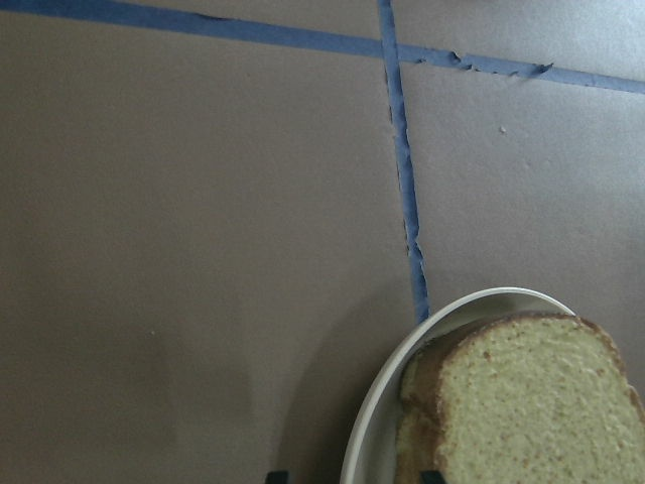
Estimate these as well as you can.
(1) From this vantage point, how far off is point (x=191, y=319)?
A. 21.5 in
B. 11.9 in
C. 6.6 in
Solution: C
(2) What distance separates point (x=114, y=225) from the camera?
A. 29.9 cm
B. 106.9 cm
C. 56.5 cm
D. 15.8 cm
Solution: D
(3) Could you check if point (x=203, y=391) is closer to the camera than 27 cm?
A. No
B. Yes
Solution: B
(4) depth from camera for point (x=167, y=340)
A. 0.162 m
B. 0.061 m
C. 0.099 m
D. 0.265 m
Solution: A
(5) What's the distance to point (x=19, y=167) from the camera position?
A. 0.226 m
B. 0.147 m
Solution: B
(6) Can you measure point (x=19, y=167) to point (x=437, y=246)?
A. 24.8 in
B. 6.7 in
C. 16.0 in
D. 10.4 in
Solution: B
